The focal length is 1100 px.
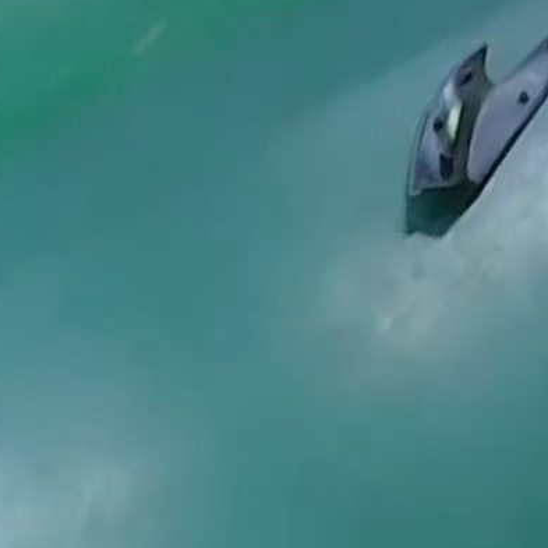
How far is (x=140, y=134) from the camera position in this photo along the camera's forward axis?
0.486 metres

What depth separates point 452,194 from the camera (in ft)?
1.241

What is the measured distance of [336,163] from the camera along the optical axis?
1.687 ft

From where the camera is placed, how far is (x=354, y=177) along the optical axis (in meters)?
0.515

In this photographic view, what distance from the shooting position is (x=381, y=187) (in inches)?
20.39

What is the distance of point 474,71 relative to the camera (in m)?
0.404
